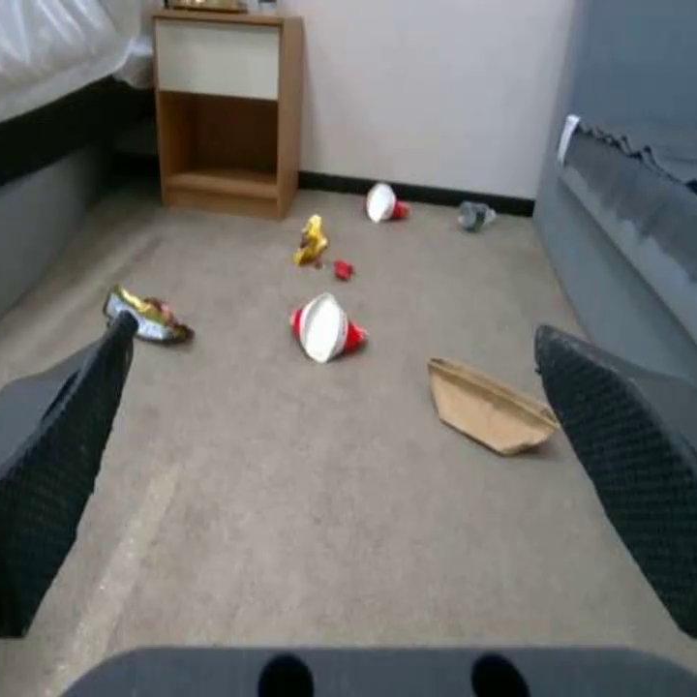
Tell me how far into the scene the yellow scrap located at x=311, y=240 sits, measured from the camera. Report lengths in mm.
1264 millimetres
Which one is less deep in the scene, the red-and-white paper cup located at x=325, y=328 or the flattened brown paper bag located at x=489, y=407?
The flattened brown paper bag
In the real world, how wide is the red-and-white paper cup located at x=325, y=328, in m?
0.100 metres
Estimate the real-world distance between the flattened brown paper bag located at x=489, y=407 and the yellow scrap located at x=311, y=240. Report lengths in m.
0.647 metres
